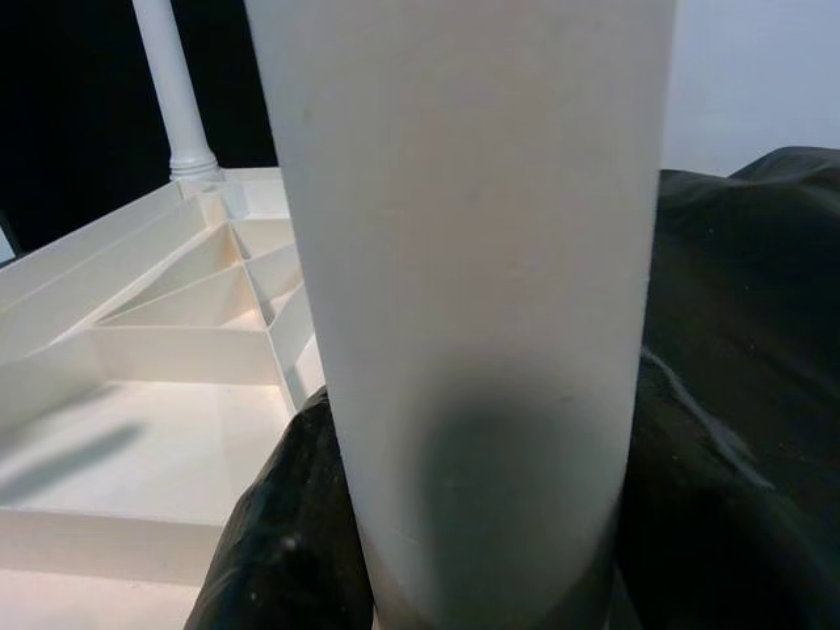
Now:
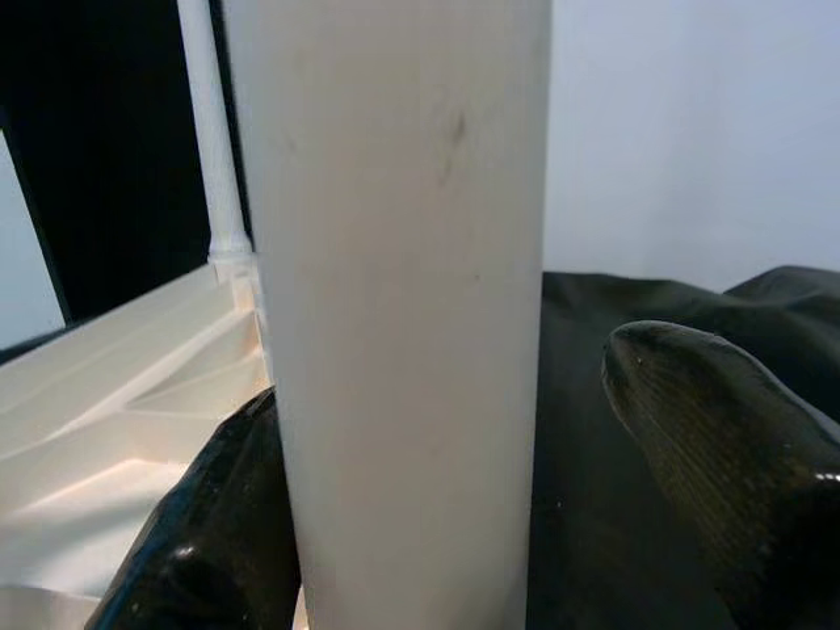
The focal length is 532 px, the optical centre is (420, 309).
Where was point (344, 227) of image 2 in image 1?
out of view
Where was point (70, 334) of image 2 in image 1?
[25, 262]
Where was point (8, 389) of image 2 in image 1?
out of view
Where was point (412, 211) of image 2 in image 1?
out of view
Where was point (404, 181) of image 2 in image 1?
out of view
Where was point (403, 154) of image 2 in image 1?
out of view
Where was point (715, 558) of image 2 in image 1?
on the gripper
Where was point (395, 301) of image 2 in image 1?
out of view
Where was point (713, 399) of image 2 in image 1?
on the gripper
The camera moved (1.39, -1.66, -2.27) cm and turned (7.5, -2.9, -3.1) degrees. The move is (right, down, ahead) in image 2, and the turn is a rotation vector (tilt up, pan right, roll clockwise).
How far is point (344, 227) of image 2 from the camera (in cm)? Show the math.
Match in image 1: out of view, so can't triangulate
Estimated depth ≈ 5.7 cm
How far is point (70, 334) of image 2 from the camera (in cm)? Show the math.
Match in image 1: (25, 262)
Lens distortion: small
Without the rotation = (25, 262) rotated by (-7.5, 2.9, 3.1) degrees = (68, 312)
Shift in y = 312 - 334 = -22 px
Pixels from centre = 312 - 309 = 3 px
Depth = (focal length * move down - pixels from centre * move ahead) / shift = (532 * (-1.66) - 3 * (-2.27)) / (-22) = (-883.12 - (-6.81)) / (-22) = -876.31 / (-22) = 39.8 cm
